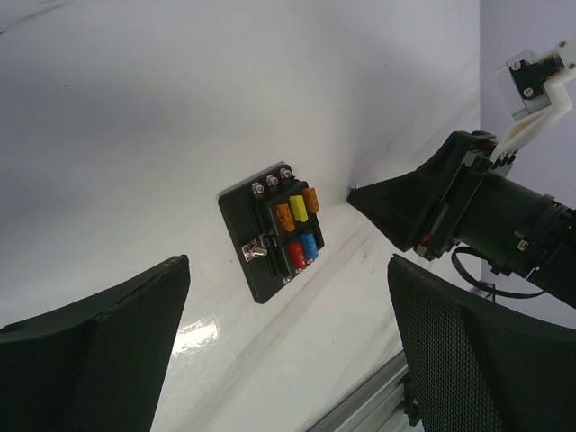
Question for the scene: gripper goes 0.04 m ahead in its facing direction — is the blue fuse still beyond it? Write 1 for yes and 0 for no.
1
Left or right: where is the blue fuse relative to the jaws?
right
Left/right offset of the fuse box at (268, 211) with respect to the end effector? Give it in m.
0.007 to the left
